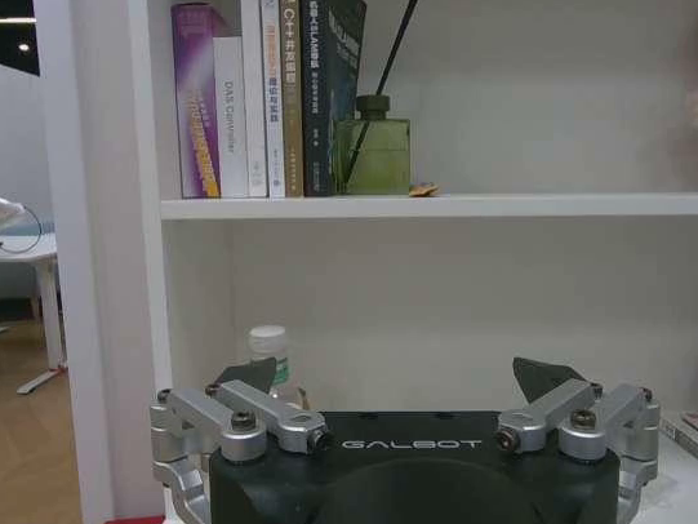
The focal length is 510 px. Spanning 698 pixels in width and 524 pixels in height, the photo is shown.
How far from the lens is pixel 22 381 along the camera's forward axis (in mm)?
2924

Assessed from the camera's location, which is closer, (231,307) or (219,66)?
(219,66)

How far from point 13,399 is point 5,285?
1.73m

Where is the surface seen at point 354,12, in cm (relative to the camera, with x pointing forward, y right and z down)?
(63.8, 0.7, -31.9)

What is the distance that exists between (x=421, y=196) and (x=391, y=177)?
0.10 metres

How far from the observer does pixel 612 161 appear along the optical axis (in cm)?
70.6

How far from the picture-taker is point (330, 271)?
750 mm

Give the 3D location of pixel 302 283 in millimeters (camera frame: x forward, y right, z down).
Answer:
(755, -68, 31)

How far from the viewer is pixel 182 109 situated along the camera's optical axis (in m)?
0.55

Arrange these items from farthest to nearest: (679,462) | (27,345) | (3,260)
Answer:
(27,345) → (3,260) → (679,462)

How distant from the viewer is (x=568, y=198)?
19.12 inches

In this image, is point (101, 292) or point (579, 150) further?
point (101, 292)

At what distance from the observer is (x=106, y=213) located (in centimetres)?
76.1

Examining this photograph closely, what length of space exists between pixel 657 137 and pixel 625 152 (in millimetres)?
50

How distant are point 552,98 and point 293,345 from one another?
0.51 m

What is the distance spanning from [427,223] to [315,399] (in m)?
0.30

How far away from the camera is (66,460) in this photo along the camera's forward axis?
2110mm

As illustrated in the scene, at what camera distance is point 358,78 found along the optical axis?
2.292 feet

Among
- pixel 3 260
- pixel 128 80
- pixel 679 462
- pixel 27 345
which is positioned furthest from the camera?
pixel 27 345

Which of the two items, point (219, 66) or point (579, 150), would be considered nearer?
point (219, 66)

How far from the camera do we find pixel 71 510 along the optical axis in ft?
5.75

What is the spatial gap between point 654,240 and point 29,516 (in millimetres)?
2060

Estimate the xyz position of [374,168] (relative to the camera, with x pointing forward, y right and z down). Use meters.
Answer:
(0.599, 0.031, -0.111)
